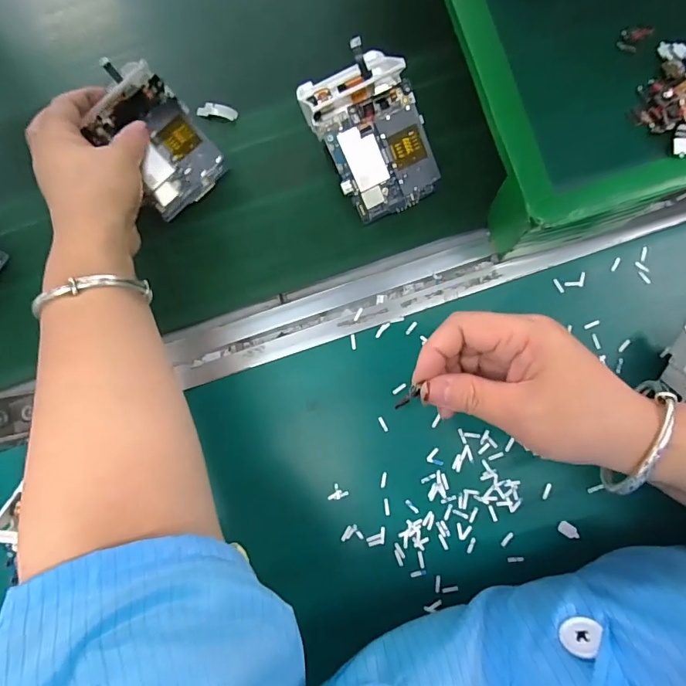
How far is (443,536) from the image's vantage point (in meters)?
0.33

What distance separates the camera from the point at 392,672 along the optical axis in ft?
0.67

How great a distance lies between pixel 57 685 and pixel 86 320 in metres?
0.16

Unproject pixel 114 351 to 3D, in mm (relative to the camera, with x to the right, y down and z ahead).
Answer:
(-125, 5, 245)

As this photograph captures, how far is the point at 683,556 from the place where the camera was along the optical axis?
23.9 centimetres

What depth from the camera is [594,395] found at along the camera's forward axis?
213 mm

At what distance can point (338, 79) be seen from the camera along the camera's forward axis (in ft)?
1.09

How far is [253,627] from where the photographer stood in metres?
0.21

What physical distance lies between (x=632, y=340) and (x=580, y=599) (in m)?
0.20

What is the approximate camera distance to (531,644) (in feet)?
0.68

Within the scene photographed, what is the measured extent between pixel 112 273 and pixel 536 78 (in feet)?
0.94

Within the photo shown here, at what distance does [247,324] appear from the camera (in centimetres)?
36.4

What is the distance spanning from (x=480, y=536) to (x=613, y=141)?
0.28m

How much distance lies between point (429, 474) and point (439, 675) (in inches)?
5.72

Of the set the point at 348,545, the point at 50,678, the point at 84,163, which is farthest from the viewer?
the point at 348,545

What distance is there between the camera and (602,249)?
34.1 cm

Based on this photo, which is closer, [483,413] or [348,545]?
[483,413]

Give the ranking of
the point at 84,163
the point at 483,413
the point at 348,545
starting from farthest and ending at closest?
the point at 348,545, the point at 84,163, the point at 483,413

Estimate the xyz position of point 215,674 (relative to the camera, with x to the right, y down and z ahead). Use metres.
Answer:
(-0.051, 0.132, 0.178)

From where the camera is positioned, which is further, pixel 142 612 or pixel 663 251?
pixel 663 251

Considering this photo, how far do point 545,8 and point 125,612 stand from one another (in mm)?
400

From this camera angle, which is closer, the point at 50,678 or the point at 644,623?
the point at 50,678

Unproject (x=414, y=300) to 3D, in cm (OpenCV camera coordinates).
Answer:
(5.6, -3.3, 34.8)
